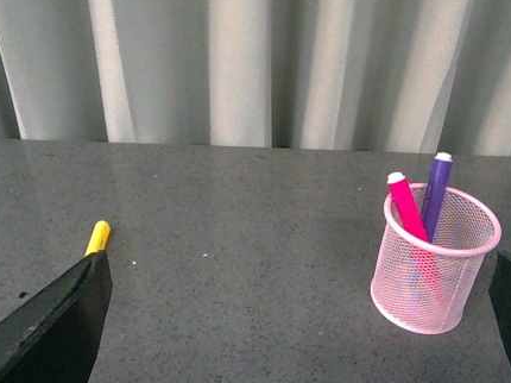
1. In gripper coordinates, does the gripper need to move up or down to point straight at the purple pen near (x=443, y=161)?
It's down in the gripper's frame.
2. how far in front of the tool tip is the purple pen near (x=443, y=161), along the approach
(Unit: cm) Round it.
The purple pen near (x=443, y=161) is 23cm ahead.
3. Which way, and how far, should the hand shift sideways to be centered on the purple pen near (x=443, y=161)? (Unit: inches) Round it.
Maybe 5in to the right.
